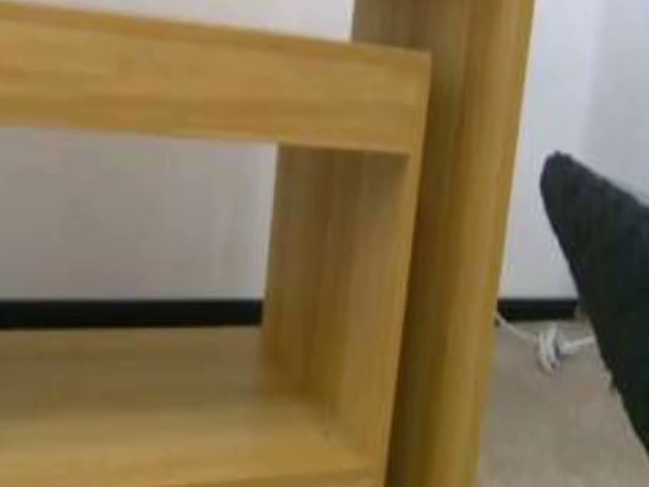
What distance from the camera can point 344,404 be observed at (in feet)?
3.244

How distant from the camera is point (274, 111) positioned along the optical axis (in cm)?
77.1

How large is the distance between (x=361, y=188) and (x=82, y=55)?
39.9 centimetres

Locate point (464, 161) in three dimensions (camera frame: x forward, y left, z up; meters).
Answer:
(0.876, -0.164, 0.076)

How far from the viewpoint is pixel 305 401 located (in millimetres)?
1051

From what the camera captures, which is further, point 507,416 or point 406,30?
point 507,416

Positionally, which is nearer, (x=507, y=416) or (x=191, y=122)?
(x=191, y=122)

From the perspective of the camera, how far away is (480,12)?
843 mm

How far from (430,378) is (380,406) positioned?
7.8 centimetres

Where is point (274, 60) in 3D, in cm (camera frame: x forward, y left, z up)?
(75.7, 5.7, 15.0)

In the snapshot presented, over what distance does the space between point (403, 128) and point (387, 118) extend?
24mm

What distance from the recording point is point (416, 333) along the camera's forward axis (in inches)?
38.25

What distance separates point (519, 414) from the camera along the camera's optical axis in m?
1.389

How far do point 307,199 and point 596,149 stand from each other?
111.0 centimetres

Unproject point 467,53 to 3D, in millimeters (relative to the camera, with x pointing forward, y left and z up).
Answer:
(863, -167, 171)

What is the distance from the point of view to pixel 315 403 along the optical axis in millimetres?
1053

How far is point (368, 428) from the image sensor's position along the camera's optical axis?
939 mm

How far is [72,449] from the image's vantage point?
0.825 m

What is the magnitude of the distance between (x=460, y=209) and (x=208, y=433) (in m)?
0.390

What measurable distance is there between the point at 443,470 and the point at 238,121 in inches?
17.92
